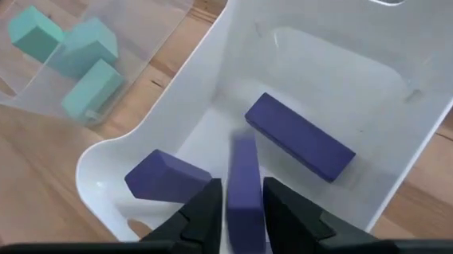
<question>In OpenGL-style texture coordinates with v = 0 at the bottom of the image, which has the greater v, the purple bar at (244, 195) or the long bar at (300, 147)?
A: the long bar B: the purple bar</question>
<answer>A: the long bar</answer>
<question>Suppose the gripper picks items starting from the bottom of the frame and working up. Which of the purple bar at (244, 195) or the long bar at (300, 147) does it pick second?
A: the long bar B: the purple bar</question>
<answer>A: the long bar</answer>
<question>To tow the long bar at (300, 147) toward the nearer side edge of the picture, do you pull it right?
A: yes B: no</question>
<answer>A: yes</answer>
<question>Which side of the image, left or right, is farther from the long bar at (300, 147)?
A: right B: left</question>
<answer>B: left</answer>
